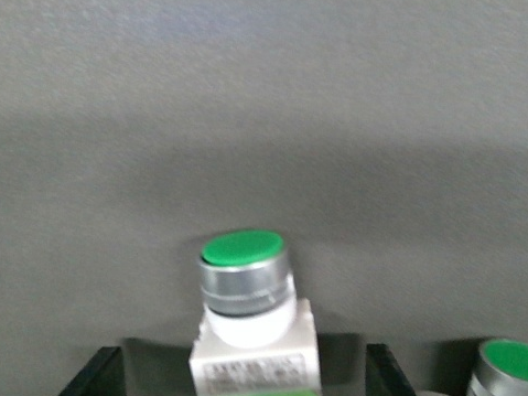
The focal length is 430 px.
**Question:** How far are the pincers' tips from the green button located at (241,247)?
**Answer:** 6.3 cm from the fingertips.

